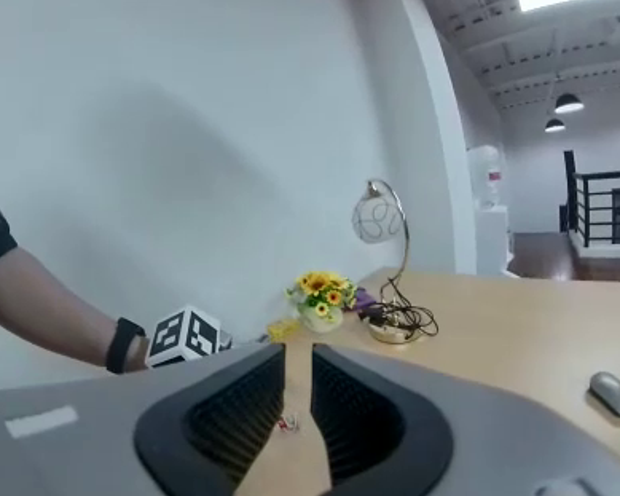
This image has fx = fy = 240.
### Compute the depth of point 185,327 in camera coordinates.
0.252 m

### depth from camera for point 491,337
0.484 m

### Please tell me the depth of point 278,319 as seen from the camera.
0.759 m

